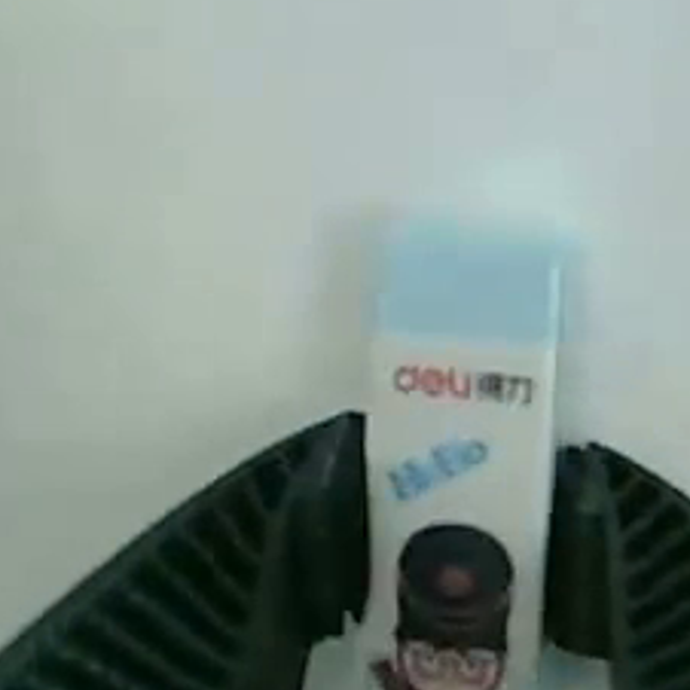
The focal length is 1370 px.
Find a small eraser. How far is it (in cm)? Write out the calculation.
Position in the image: (468, 303)
Endpoints: (372, 588), (542, 596)
Span in the image = sqrt((542 - 372)^2 + (596 - 588)^2) = 170 px
Physical span ≈ 1.6 cm
Depth = focal length * physical span / span in the image = 1370 * 1.6 / 170 = 12.9 cm
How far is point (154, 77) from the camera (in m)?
0.15
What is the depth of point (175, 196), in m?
0.15
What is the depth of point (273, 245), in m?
0.14
